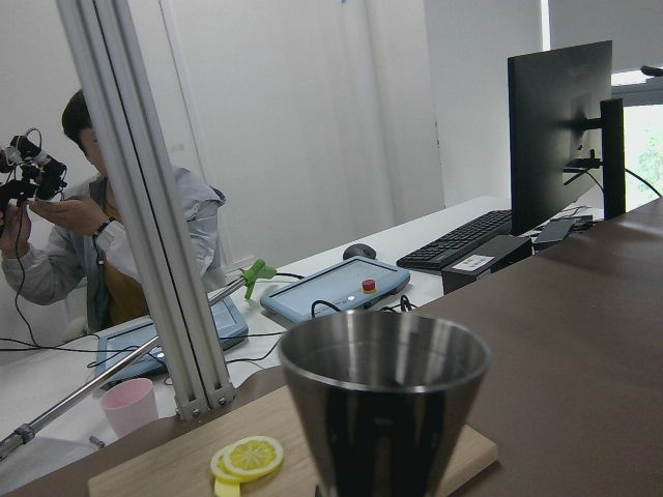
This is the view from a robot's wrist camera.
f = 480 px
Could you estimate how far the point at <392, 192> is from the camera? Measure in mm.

2719 mm

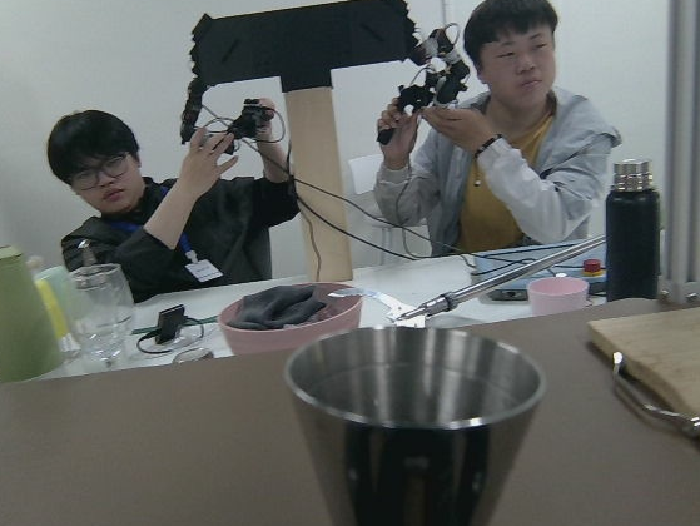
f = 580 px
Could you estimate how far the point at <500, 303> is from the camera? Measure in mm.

955 mm

